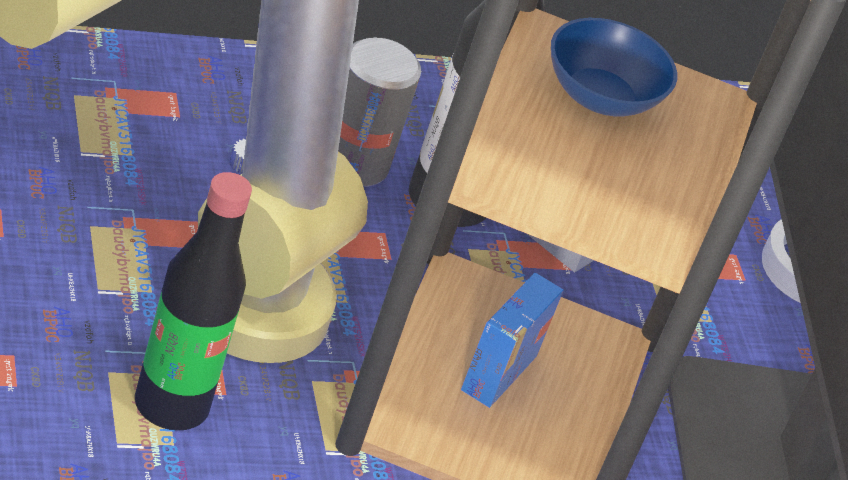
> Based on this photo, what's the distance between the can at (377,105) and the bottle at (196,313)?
35 cm.
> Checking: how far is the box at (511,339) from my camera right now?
201 cm.
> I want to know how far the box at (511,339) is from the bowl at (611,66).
23 cm.
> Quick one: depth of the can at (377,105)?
217 cm.
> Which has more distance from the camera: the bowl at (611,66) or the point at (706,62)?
The point at (706,62).
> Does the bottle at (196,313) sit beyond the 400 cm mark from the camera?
No.
